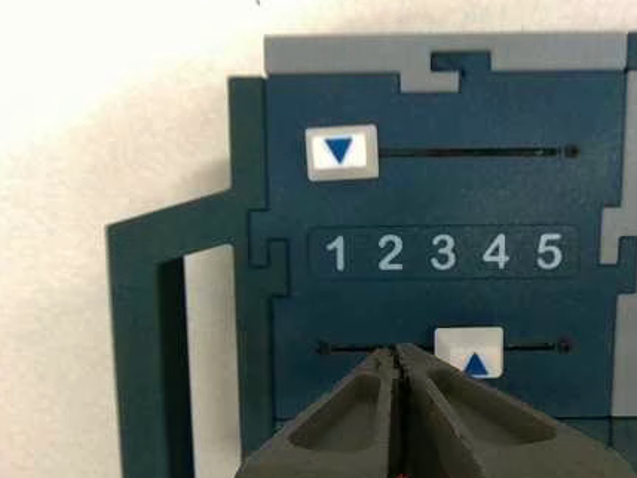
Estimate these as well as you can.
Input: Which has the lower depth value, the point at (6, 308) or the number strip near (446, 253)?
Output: the number strip near (446, 253)
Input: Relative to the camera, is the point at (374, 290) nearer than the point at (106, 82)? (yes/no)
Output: yes
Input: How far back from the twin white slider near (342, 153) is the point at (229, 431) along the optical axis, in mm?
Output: 117 mm
